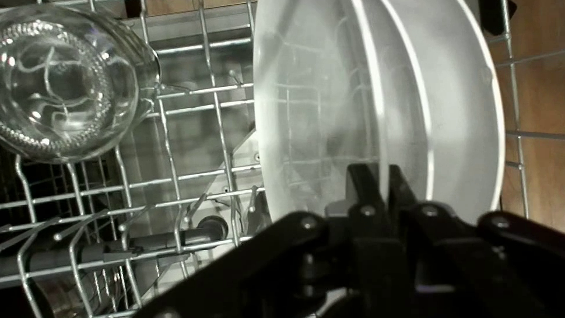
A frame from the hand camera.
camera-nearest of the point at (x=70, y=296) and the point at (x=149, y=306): point at (x=149, y=306)
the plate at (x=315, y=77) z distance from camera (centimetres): 24.3
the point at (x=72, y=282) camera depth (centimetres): 38.7
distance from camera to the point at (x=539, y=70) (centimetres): 95.2
